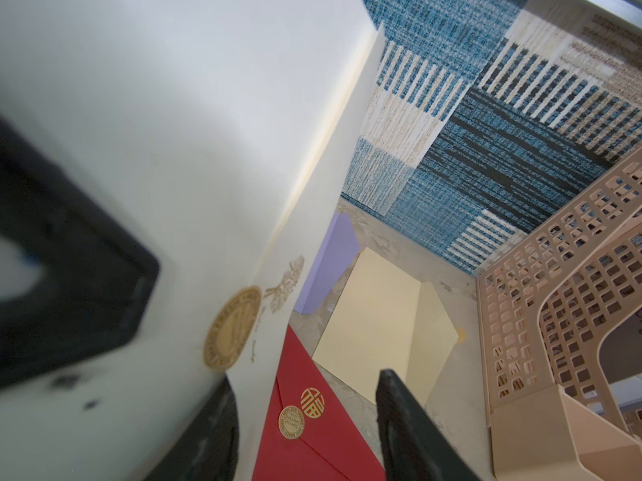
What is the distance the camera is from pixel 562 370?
14.82 inches

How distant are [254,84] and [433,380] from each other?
1.253ft

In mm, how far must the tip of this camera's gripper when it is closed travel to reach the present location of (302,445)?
194

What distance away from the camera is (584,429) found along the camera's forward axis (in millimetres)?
291

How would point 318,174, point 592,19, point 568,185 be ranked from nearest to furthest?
point 318,174 < point 592,19 < point 568,185

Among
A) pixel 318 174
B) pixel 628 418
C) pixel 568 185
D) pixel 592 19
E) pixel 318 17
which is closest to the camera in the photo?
pixel 318 17

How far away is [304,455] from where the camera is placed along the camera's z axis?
0.240 metres

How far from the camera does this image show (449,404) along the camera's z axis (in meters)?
0.336

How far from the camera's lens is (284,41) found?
7.0 cm

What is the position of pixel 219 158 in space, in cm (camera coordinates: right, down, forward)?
(-2.3, -1.7, 5.9)

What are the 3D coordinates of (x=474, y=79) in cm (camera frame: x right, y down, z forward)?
(23.3, -23.0, 42.1)

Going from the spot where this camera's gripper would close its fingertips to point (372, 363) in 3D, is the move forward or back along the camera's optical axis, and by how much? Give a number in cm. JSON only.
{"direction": "forward", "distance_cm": 23.4}

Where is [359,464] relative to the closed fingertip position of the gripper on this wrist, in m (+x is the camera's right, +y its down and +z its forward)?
(0.039, 0.143, 0.158)

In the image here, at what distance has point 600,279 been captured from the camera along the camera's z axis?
0.401 m

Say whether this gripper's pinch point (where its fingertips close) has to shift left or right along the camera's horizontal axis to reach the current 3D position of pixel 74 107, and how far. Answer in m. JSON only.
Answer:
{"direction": "left", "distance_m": 0.031}

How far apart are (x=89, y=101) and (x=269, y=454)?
27.0cm

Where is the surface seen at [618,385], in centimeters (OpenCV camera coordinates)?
(36.0, 16.3, 34.3)

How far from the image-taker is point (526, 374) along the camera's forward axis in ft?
1.078

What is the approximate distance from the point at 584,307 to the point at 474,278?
164 millimetres

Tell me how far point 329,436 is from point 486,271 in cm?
41.8

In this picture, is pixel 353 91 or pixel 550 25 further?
pixel 550 25

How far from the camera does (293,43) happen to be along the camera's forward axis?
7.3cm

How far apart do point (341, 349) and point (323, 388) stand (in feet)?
0.167

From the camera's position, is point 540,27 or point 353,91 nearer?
point 353,91

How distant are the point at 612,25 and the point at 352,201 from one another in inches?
16.37

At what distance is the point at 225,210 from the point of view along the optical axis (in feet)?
0.209

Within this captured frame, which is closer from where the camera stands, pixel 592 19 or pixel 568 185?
pixel 592 19
